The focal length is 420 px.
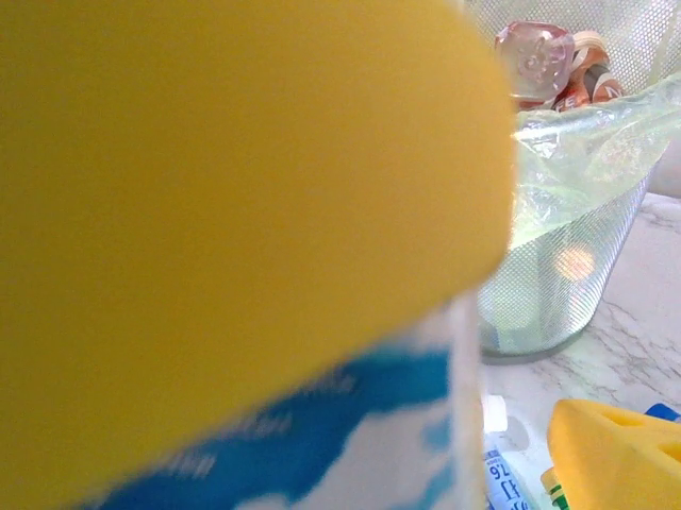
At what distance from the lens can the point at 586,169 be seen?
9.30 inches

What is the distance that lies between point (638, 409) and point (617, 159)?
0.837ft

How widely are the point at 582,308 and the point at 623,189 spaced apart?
0.482 ft

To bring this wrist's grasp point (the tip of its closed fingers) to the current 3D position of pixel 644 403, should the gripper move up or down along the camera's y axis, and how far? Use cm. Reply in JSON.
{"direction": "down", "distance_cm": 9.3}

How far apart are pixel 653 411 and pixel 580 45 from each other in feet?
1.01

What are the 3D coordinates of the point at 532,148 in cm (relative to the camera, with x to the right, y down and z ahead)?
(10.3, -5.9, 22.3)

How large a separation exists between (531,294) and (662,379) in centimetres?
16.4

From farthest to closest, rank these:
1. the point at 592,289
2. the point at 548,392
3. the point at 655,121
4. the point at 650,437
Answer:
the point at 548,392, the point at 592,289, the point at 655,121, the point at 650,437

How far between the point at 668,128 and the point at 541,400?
265 mm

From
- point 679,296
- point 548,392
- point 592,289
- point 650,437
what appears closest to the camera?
point 650,437

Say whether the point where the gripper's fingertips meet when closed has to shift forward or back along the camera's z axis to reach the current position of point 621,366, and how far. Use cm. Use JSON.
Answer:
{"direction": "forward", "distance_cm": 30.4}

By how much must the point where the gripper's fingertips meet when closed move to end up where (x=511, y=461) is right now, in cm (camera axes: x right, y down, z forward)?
(14.9, 14.2, 27.0)

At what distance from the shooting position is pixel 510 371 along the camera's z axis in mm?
421

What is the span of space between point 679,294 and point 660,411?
16.3 centimetres

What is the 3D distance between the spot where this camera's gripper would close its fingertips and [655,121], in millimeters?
234

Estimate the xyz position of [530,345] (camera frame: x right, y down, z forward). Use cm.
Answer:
(18.2, 8.4, 39.9)

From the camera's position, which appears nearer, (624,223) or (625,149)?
(625,149)

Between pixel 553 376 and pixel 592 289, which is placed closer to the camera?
pixel 592 289

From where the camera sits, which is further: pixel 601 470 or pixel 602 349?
pixel 602 349

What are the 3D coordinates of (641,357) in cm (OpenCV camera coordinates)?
(28.9, 9.5, 39.8)

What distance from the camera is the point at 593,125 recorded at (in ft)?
0.69

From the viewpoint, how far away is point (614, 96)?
0.30 meters

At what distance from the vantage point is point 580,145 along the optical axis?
221mm

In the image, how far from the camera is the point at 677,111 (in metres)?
0.22

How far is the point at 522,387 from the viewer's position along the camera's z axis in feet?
1.33

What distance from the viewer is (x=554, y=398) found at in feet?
1.28

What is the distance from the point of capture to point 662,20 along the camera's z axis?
30.6 cm
